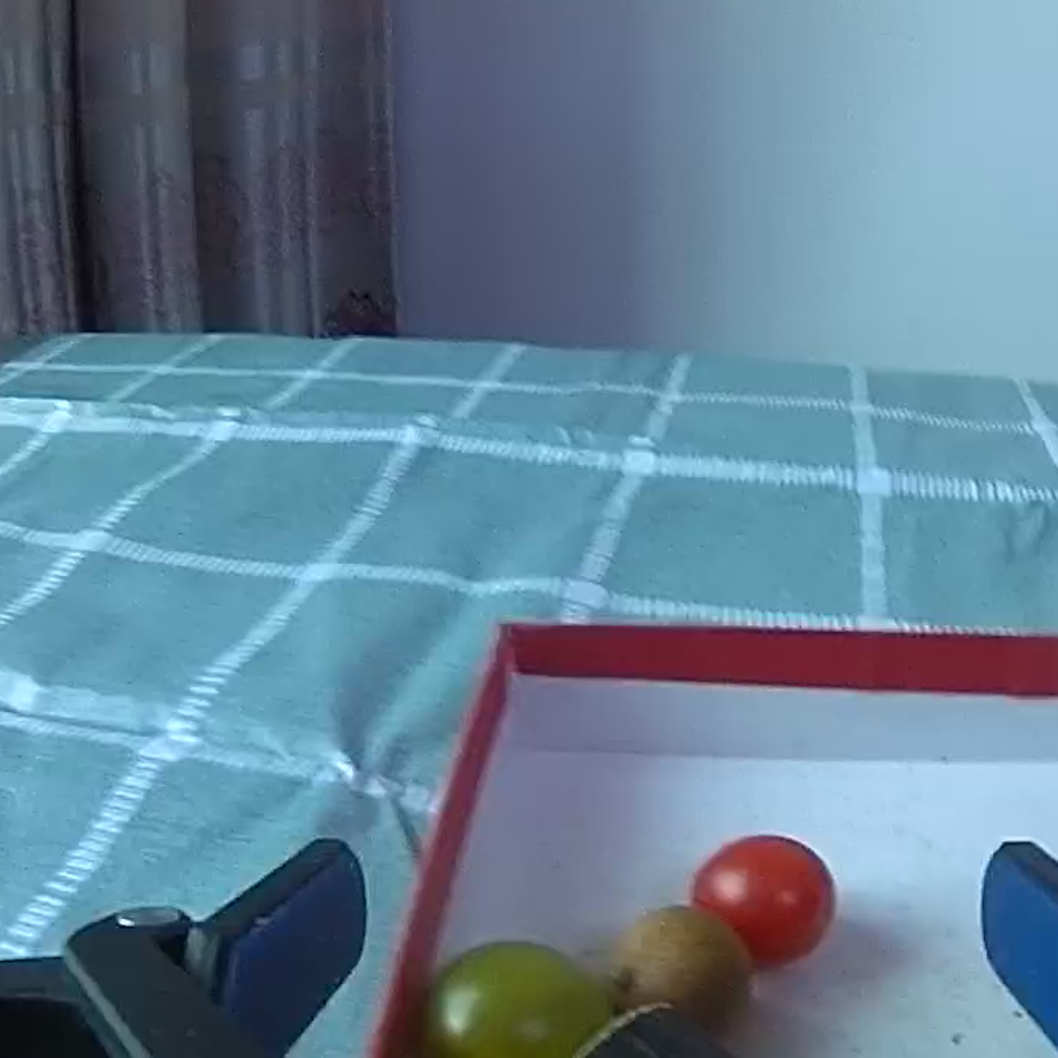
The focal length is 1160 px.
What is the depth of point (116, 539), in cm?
37.0
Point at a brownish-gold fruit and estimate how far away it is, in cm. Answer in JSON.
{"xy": [678, 955], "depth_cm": 19.0}
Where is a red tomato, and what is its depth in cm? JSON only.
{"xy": [765, 885], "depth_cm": 21.0}
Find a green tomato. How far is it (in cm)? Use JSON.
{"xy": [507, 1012], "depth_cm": 16.6}
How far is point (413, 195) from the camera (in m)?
1.230
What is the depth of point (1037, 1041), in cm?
19.8
